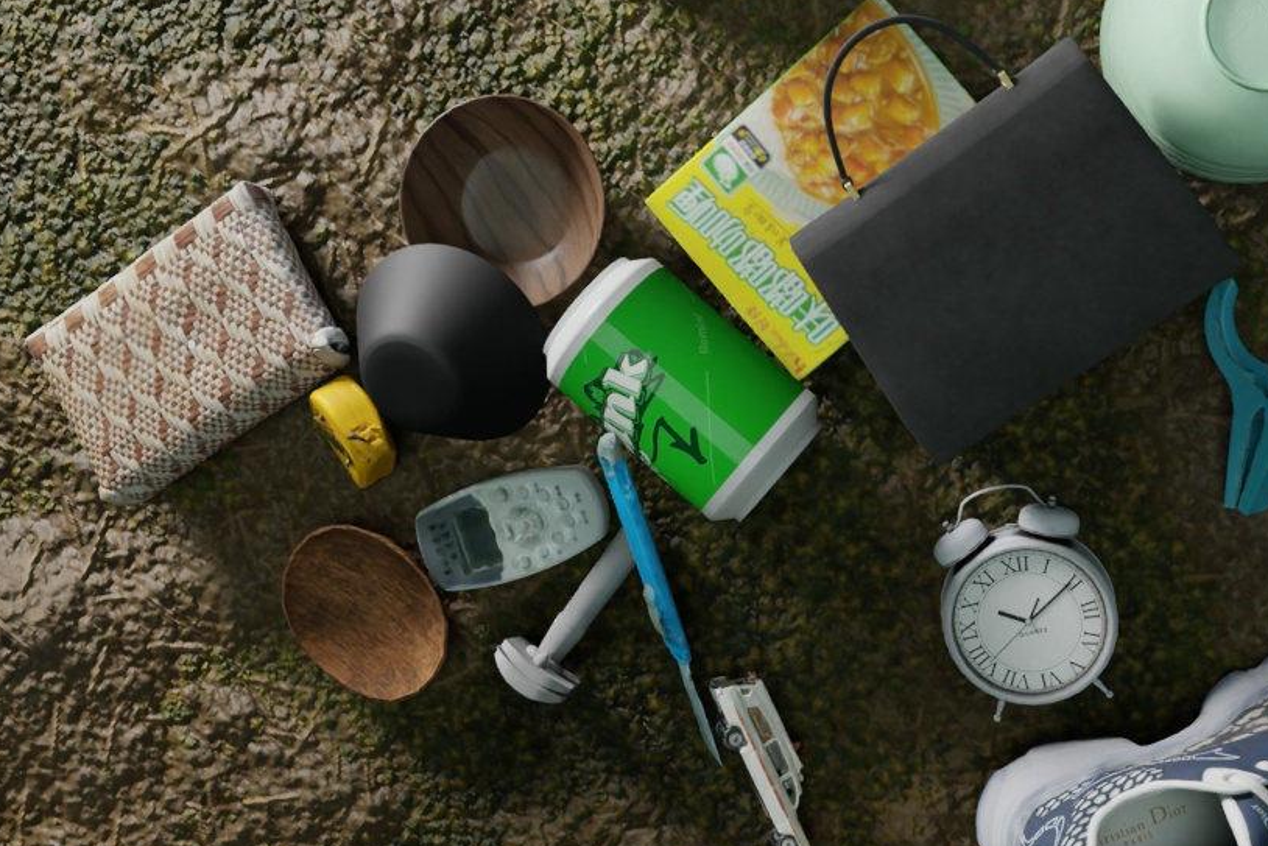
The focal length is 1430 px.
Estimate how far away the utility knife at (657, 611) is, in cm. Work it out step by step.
Edges: (607, 431), (716, 762)
Actual size across the line of sight ≈ 19.4 cm
Size in the image = √((716 − 607)² + (762 − 431)²) = 348 px
Distance = focal length × actual size ÷ size in the image = 1430 × 19.4 ÷ 348 = 79.7 cm
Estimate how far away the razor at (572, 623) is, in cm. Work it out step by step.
Edges: (507, 683), (634, 562)
Actual size across the line of sight ≈ 10.0 cm
Size in the image = √((634 − 507)² + (683 − 562)²) = 175 px
Distance = focal length × actual size ÷ size in the image = 1430 × 10.0 ÷ 175 = 81.7 cm
